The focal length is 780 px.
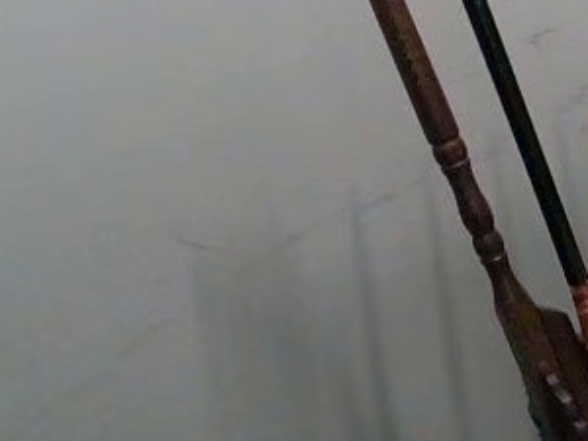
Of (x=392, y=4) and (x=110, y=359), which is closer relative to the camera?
(x=392, y=4)

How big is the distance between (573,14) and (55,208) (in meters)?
0.271

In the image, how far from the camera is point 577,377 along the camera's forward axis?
0.835ft

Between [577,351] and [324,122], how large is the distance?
0.172 meters

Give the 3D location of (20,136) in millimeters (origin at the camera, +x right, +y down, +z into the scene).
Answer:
(-116, -37, 357)

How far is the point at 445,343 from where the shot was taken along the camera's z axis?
0.402 meters

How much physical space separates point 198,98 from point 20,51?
7.6 centimetres

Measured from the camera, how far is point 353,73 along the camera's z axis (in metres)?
0.374

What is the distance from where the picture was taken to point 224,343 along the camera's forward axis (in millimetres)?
387

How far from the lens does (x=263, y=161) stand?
0.374 metres

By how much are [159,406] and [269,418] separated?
53mm

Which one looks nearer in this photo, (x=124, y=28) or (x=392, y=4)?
(x=392, y=4)

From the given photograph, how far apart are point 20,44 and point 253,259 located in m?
0.139

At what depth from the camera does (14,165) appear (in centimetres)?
35.9

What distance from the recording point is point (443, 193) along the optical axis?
0.392m

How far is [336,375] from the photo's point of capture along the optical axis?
15.64 inches

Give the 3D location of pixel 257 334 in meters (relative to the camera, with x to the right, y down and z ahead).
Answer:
(-0.016, 0.055, 0.388)

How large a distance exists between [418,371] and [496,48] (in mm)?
194

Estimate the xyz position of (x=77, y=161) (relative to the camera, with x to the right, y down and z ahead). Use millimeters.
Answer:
(-94, -26, 362)

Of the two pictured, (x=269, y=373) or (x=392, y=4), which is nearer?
(x=392, y=4)

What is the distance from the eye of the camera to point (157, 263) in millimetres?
375
